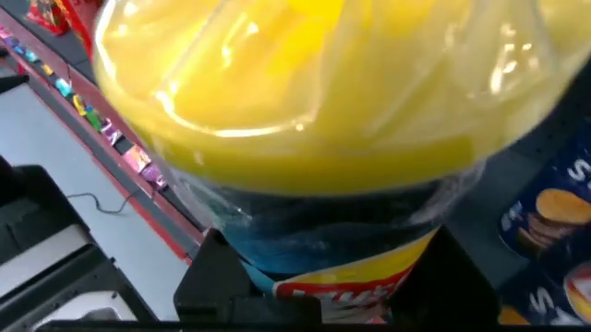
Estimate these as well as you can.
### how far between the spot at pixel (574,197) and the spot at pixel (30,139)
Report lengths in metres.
It's about 2.161 m.

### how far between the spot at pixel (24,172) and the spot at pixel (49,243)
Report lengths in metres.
It's about 0.168 m.

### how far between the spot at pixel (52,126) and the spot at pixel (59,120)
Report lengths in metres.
It's about 0.053 m.

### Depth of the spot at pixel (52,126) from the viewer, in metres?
1.687 m.

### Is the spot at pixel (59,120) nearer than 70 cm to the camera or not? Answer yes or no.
no

